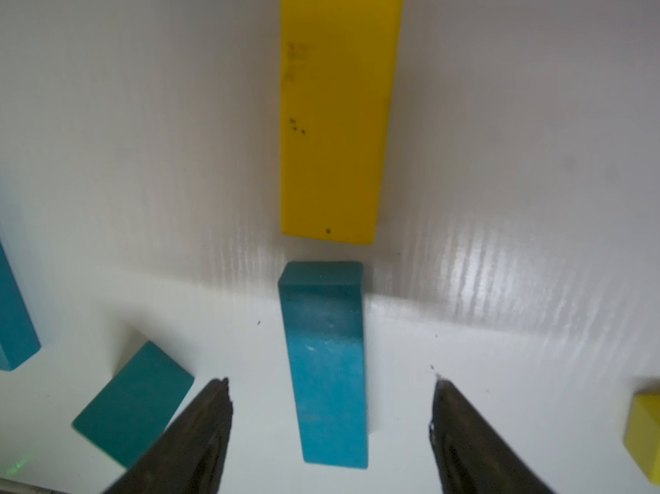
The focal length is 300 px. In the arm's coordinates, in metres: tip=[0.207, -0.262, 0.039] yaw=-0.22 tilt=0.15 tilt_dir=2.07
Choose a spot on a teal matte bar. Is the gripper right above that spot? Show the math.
Teal matte bar: pixel (328, 366)
Where the gripper would land: (334, 359)
Gap right in the image ≈ -0.002 m
Gap up in the image ≈ -0.004 m
Image right, in the arm's axes = (cos(yaw), sin(yaw)) = (cos(-0.22), sin(-0.22)) = (0.976, -0.218)
Image up, in the arm's axes = (-sin(yaw), cos(yaw)) = (0.218, 0.976)
Move = gap right * image right + gap up * image up = -0.002 * (0.976, -0.218) + (-0.004) * (0.218, 0.976) = (-0.003, -0.003) m
Goal = tip + move = (0.207, -0.262) + (-0.003, -0.003) = (0.204, -0.265) m
Distance to move = sqrt((-0.003)^2 + (-0.003)^2) = 0.004 m
Lined up (within 0.02 m)? 0.004 < 0.02, so yes
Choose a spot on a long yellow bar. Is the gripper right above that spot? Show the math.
Long yellow bar: pixel (334, 101)
Where the gripper would land: (334, 359)
Gap right in the image ≈ 0.000 m
Gap up in the image ≈ 0.082 m
Image right, in the arm's axes = (cos(yaw), sin(yaw)) = (cos(-0.22), sin(-0.22)) = (0.976, -0.218)
Image up, in the arm's axes = (-sin(yaw), cos(yaw)) = (0.218, 0.976)
Move = gap right * image right + gap up * image up = 0.000 * (0.976, -0.218) + 0.082 * (0.218, 0.976) = (0.018, 0.080) m
Goal = tip + move = (0.207, -0.262) + (0.018, 0.080) = (0.225, -0.182) m
Distance to move = sqrt(0.018^2 + 0.080^2) = 0.082 m
Lined up (within 0.02 m)? 0.082 >= 0.02, so no
